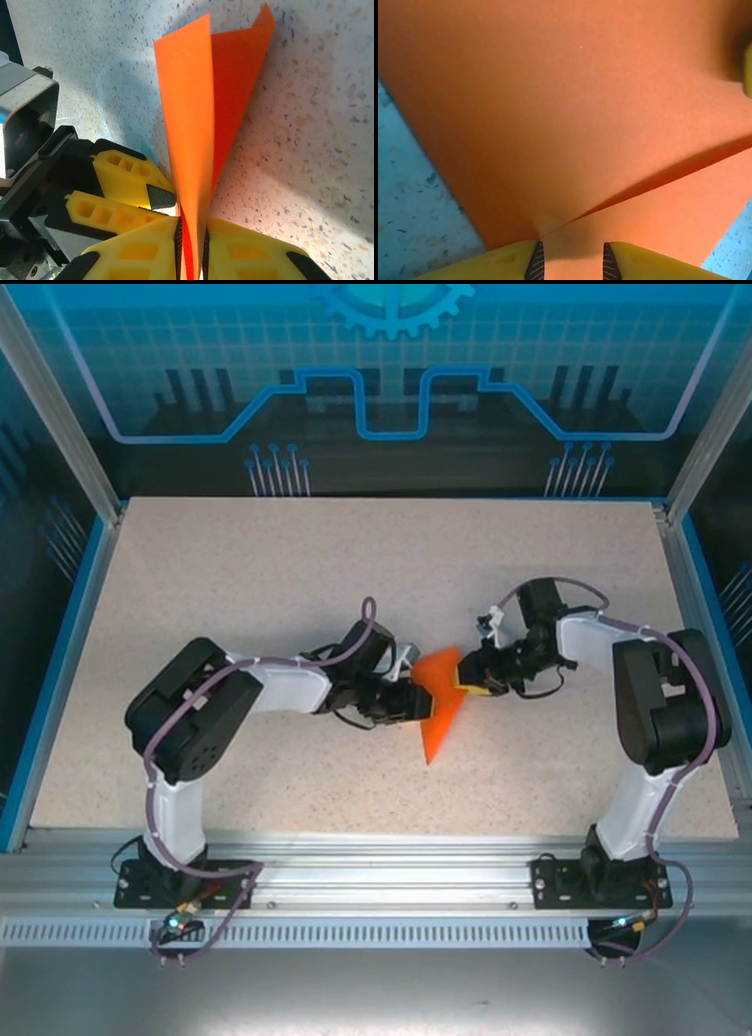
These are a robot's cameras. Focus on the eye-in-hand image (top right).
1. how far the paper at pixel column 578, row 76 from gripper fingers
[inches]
The paper at pixel column 578, row 76 sits 2.0 in from the gripper's fingertips.
